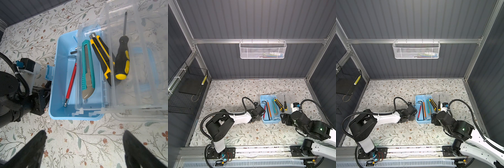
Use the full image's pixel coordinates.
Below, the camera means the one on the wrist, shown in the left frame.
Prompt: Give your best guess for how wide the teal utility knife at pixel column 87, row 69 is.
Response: about 29mm

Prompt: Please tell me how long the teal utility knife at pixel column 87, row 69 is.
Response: about 156mm

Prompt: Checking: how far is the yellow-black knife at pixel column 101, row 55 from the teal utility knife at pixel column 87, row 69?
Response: about 48mm

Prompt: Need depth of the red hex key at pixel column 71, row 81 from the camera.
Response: about 339mm

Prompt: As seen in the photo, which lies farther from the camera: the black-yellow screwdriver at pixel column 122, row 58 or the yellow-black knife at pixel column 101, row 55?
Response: the yellow-black knife

